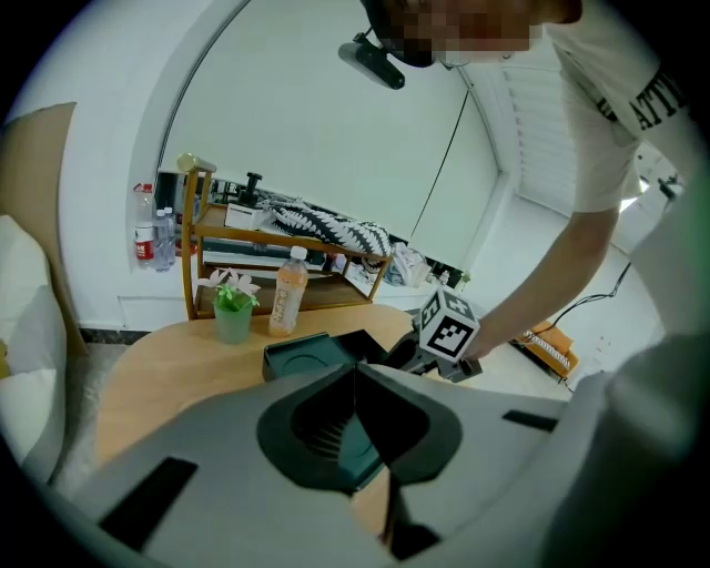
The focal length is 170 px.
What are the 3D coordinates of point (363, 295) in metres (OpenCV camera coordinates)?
(0.037, 0.059, 0.802)

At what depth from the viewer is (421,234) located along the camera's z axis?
158.3 centimetres

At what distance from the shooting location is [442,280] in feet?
7.351

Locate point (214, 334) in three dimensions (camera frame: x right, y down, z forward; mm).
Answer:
(-321, 117, 308)

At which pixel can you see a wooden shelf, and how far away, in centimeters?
(266,236), 35.4 centimeters

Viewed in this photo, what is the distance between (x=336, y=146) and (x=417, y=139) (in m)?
0.695

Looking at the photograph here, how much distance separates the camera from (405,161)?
1040 millimetres

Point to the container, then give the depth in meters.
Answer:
(304, 357), 0.286 meters

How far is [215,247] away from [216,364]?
2.577 feet

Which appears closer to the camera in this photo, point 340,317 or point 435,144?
point 340,317

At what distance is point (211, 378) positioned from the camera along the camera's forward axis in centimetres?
22.5

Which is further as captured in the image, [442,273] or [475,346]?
[442,273]

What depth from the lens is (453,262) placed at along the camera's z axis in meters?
2.432

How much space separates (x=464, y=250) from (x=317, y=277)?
105.32 inches

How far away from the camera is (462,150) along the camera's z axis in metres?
1.294

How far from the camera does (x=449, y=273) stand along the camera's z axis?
254.0 cm

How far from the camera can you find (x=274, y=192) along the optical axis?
72.2 cm

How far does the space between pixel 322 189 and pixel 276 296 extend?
2.463 feet
